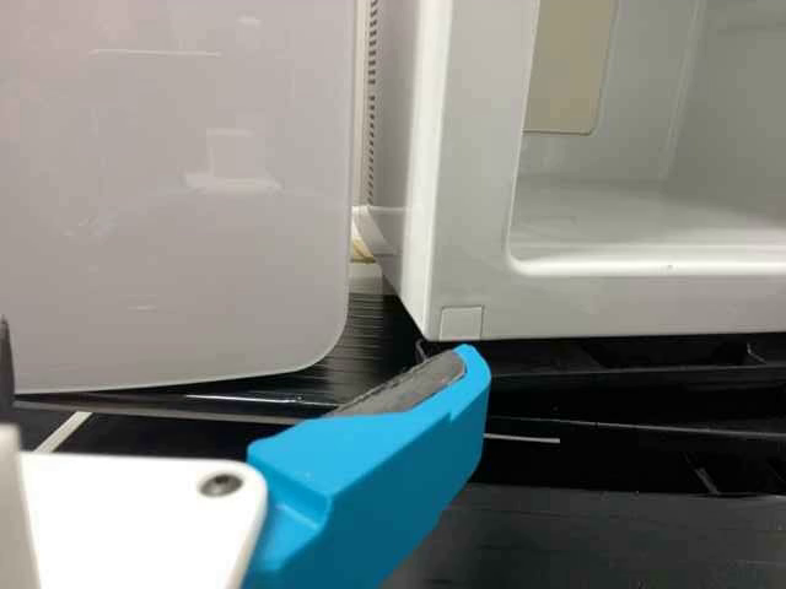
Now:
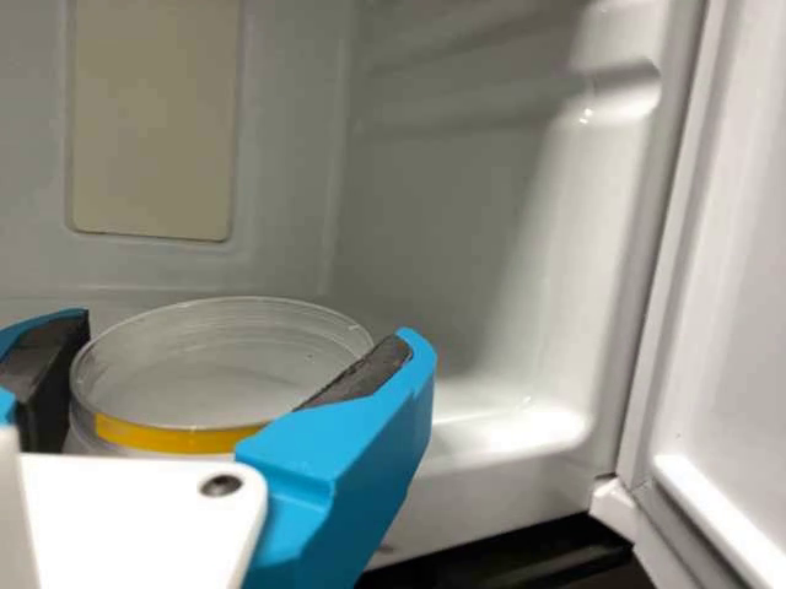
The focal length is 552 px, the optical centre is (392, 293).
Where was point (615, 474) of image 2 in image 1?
out of view
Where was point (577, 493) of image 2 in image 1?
out of view
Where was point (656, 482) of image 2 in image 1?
out of view
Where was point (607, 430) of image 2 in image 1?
out of view
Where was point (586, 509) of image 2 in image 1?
out of view
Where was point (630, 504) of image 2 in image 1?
out of view
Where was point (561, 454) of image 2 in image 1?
out of view
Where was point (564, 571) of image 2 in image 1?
out of view
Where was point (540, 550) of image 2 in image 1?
out of view
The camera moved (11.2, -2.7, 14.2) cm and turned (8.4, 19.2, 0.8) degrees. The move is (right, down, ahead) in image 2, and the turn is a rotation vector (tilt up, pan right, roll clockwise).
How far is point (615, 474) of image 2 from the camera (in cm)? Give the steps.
Match in image 1: out of view, so can't triangulate
Depth ≈ 22.7 cm
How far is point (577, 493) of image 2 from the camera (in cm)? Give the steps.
Match in image 1: out of view, so can't triangulate
Depth ≈ 21.8 cm
